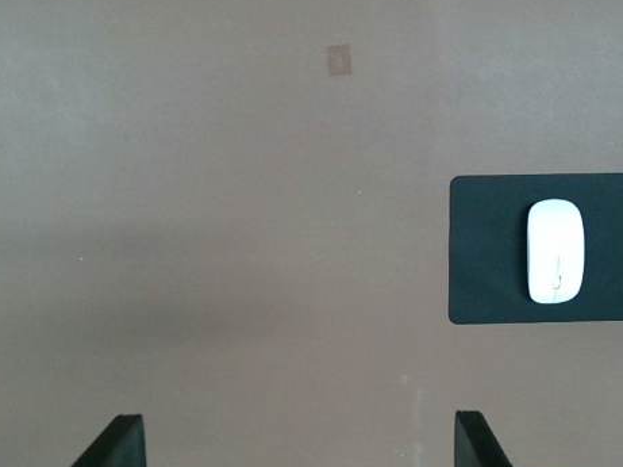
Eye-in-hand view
The real-world distance between point (80,238) and point (453,149) is approximately 408 mm.
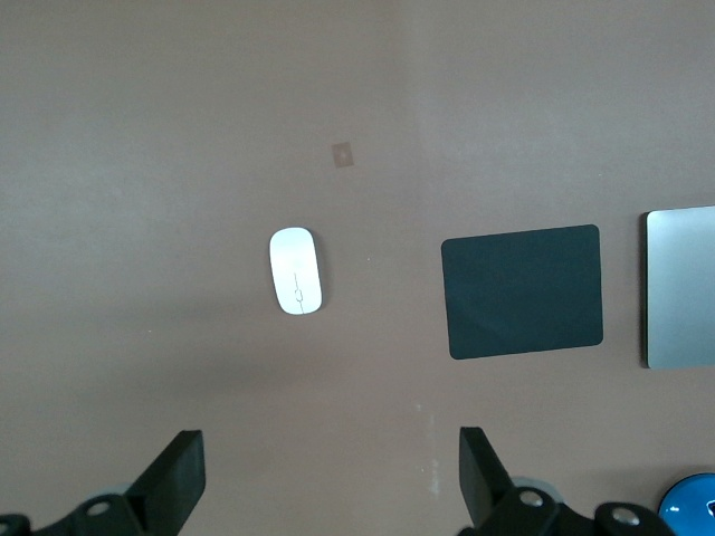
The real-world distance between point (161,432) and point (337,226) is approximately 377 mm.
